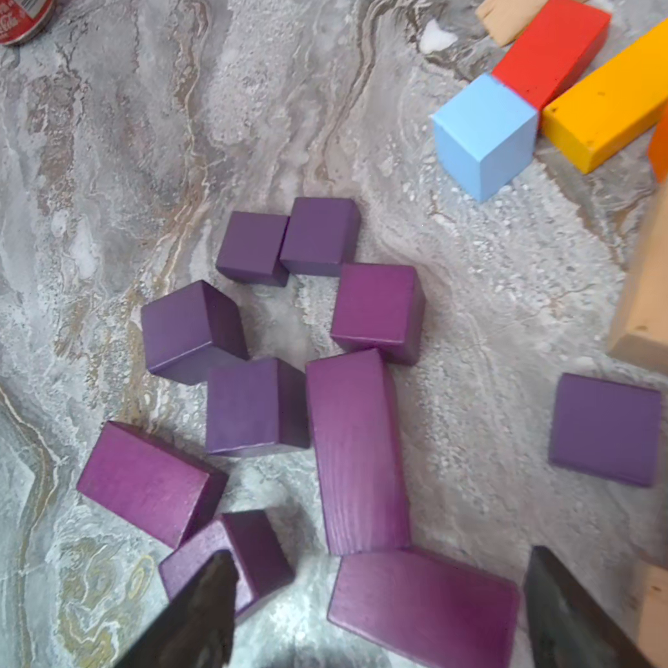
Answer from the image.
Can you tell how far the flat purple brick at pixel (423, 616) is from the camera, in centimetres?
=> 14.2 centimetres
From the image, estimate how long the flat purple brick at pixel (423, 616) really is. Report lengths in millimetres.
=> 59 millimetres
